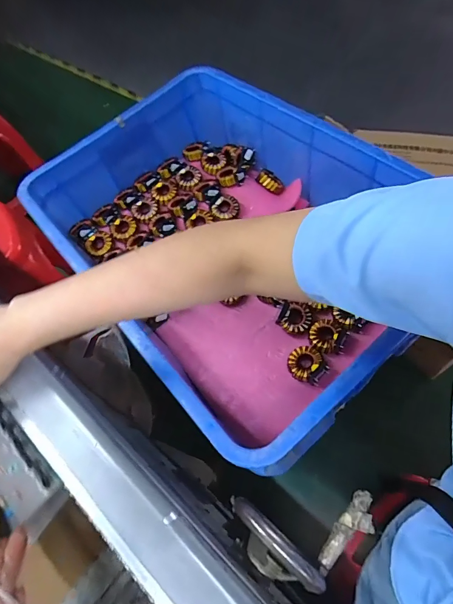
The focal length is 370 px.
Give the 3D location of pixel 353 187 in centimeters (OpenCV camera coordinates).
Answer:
(20.2, -18.2, 58.1)

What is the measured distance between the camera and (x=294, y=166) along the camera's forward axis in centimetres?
66.3

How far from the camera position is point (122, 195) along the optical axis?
2.371 ft

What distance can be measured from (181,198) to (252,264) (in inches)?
17.53

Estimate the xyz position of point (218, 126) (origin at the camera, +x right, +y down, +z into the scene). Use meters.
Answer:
(-0.017, -0.369, 0.769)

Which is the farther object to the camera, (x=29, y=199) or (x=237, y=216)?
(x=237, y=216)

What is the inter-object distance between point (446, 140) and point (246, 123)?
76.9 centimetres

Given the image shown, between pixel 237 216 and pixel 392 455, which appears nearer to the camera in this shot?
pixel 237 216

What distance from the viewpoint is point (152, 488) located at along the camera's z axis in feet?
0.986

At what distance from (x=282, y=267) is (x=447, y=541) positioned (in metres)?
0.326

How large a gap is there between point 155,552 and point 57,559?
0.586 feet

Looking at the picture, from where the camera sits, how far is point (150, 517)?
28.4 centimetres

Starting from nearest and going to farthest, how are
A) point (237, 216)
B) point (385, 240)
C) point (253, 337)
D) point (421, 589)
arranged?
point (385, 240), point (421, 589), point (253, 337), point (237, 216)

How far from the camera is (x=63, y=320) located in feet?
1.017

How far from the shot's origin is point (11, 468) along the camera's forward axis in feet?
1.093

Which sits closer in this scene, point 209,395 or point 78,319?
point 78,319

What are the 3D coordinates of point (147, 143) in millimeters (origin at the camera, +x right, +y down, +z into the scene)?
(-167, -333, 770)

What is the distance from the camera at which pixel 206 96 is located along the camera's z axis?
28.62 inches

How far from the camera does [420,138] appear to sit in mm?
1117

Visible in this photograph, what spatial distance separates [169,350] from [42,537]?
274 millimetres

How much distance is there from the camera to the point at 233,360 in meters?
0.570

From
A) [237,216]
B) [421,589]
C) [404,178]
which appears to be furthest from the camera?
[237,216]

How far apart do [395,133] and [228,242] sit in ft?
3.544
